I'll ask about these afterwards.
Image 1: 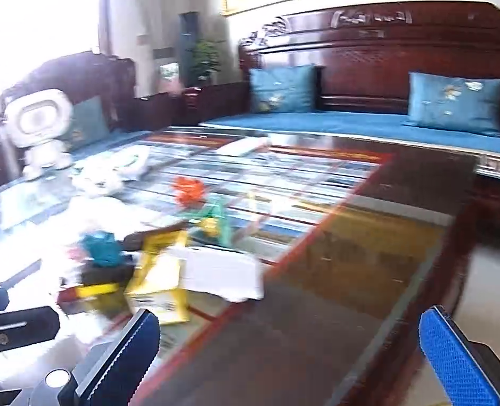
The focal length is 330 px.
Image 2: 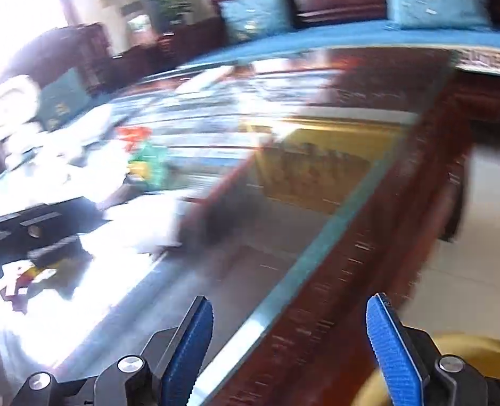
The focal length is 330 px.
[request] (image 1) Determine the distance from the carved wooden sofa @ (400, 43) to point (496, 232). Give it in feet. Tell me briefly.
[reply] Straight line: 3.7 ft.
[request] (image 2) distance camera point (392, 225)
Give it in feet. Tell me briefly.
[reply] About 1.3 ft from the camera.
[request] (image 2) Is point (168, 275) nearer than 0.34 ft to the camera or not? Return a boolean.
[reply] False
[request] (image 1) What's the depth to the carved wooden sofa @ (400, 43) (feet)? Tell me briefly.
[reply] Depth: 4.9 ft.
